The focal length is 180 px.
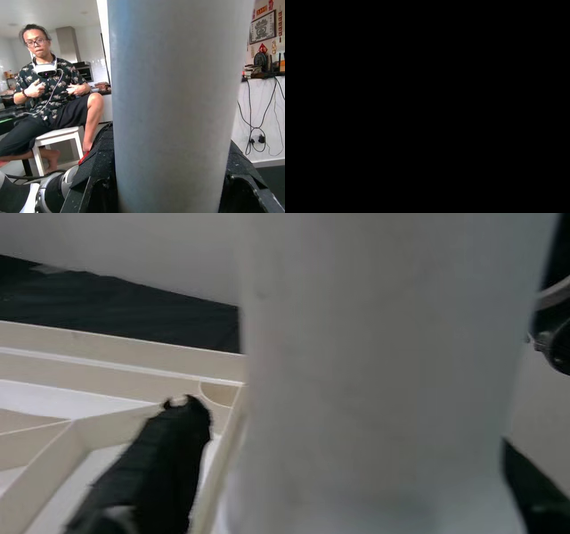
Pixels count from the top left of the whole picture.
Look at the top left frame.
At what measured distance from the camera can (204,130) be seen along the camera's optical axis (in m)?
0.053

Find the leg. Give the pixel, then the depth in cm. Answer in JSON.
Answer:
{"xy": [173, 106], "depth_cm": 5.0}

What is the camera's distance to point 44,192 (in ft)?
0.894

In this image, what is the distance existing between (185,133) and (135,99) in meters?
0.018

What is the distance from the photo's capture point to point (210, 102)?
5.1 centimetres

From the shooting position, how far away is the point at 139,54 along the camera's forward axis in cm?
5.0

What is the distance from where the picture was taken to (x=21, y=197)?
0.299 m

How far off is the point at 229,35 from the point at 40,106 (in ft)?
5.149

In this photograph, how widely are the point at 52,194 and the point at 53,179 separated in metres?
0.021

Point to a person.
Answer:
[48,97]

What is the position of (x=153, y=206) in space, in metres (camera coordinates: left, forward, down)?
(-0.003, 0.056, 0.032)

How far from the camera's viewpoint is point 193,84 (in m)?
0.049

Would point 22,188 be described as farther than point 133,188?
Yes

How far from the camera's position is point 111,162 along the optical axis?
0.065 meters

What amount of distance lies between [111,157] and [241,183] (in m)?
0.046

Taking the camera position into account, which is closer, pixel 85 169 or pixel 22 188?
pixel 85 169

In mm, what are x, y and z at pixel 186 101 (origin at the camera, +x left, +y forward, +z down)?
(-12, 50, -1)

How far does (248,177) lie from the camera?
6.0 centimetres
